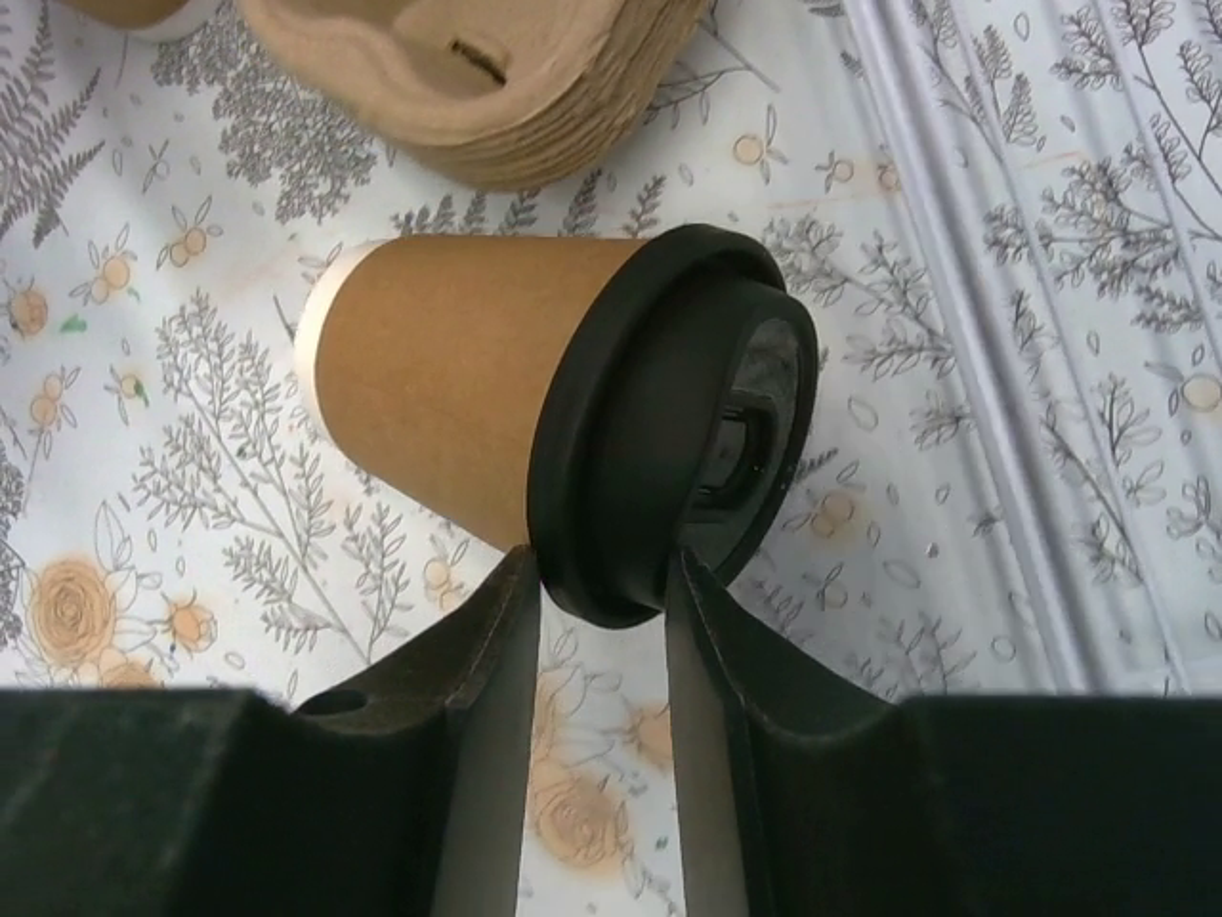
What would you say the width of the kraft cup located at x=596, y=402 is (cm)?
7.8 centimeters
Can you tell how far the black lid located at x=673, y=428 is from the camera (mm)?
132 millimeters
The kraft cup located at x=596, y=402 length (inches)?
4.6 inches
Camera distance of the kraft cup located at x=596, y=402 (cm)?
13.2 centimeters
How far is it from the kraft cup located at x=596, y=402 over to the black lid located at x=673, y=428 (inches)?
0.6 inches
